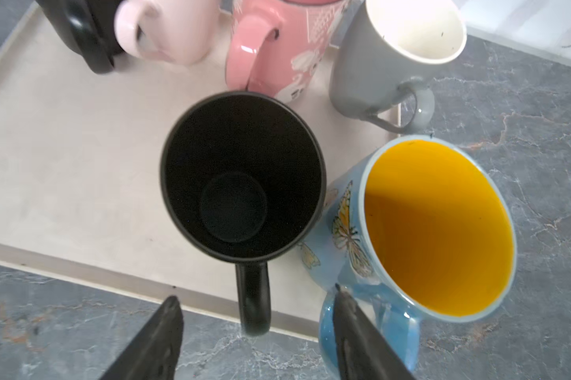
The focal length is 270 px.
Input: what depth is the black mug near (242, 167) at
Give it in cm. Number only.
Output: 22.6
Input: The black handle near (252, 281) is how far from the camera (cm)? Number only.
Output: 13.3
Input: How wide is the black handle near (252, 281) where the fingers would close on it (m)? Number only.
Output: 0.016
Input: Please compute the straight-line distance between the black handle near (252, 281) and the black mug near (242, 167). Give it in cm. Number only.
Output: 10.6
